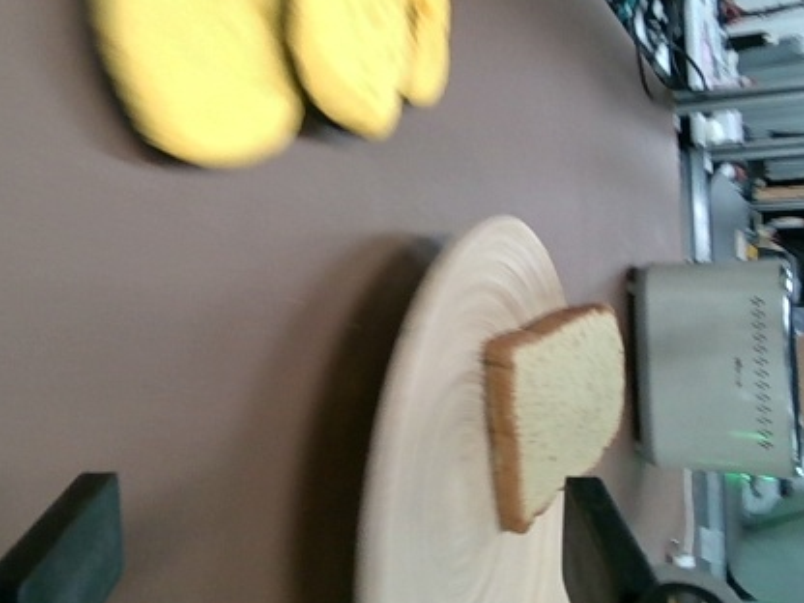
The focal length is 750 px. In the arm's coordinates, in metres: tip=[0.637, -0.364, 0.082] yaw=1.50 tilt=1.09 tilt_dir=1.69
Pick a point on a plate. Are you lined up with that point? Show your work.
Plate: at (453, 590)
Where the gripper would land if lowered straight down: (79, 451)
Error right in the image ≈ 0.212 m
Error up in the image ≈ -0.112 m
Image right, in the arm's axes = (cos(yaw), sin(yaw)) = (cos(1.50), sin(1.50)) = (0.071, 0.997)
Image up, in the arm's axes = (-sin(yaw), cos(yaw)) = (-0.997, 0.071)
Move = error right * image right + error up * image up = 0.212 * (0.071, 0.997) + (-0.112) * (-0.997, 0.071) = (0.127, 0.203) m
Goal = tip + move = (0.637, -0.364) + (0.127, 0.203) = (0.764, -0.161) m
Length of the move = sqrt(0.127^2 + 0.203^2) = 0.239 m
Lined up (within 0.02 m)? 0.239 >= 0.02, so no
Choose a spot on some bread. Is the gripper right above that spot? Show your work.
Bread: at (555, 381)
Where the gripper would land if lowered straight down: (79, 451)
Error right in the image ≈ 0.312 m
Error up in the image ≈ -0.021 m (measured in the arm's xy plane; from this camera angle, the point appears above the landing spot)
Image right, in the arm's axes = (cos(yaw), sin(yaw)) = (cos(1.50), sin(1.50)) = (0.071, 0.997)
Image up, in the arm's axes = (-sin(yaw), cos(yaw)) = (-0.997, 0.071)
Move = error right * image right + error up * image up = 0.312 * (0.071, 0.997) + (-0.021) * (-0.997, 0.071) = (0.043, 0.310) m
Goal = tip + move = (0.637, -0.364) + (0.043, 0.310) = (0.680, -0.054) m
Length of the move = sqrt(0.043^2 + 0.310^2) = 0.313 m
Lined up (within 0.02 m)? 0.313 >= 0.02, so no
